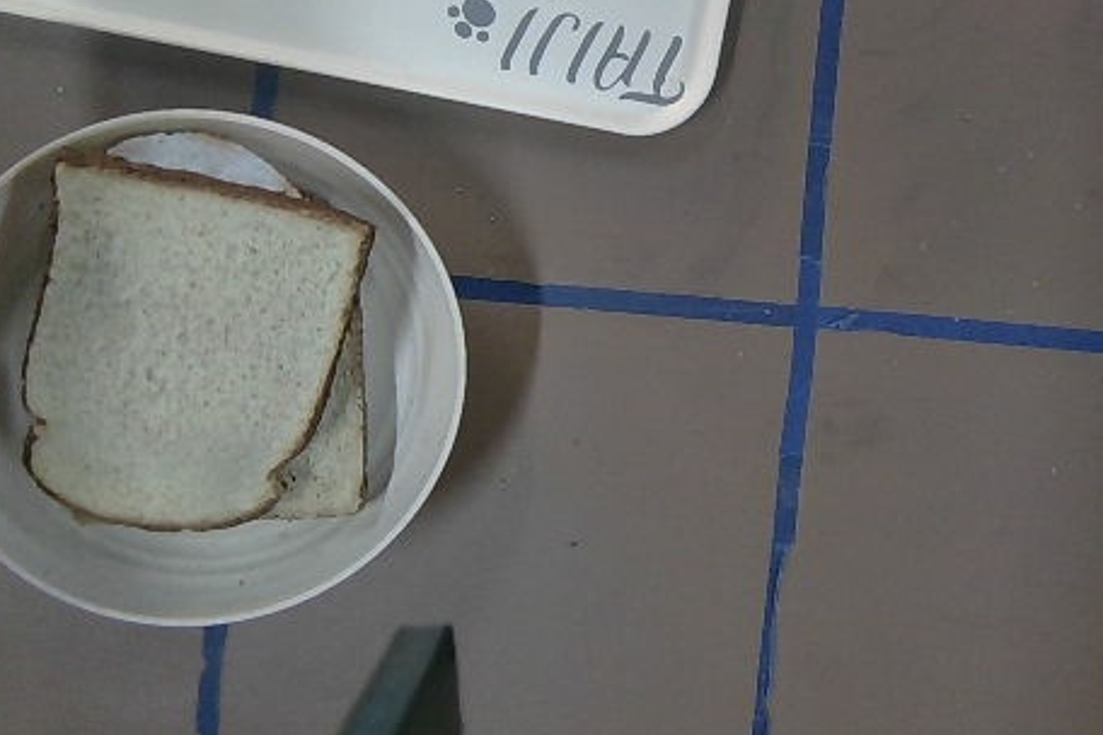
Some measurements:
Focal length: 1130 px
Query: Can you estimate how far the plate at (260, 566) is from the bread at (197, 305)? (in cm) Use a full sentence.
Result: The 3D distance between the bread at (197, 305) and the plate at (260, 566) comes to 11.8 cm.
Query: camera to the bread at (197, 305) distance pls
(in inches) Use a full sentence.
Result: The distance between the lens and the bread at (197, 305) is 17.4 in.
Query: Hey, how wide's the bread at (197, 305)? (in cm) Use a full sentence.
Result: The span of the bread at (197, 305) from edge to edge is 11.5 cm.
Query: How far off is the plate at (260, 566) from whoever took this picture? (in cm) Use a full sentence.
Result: Along the camera's viewing axis, the plate at (260, 566) is 47.6 cm out.
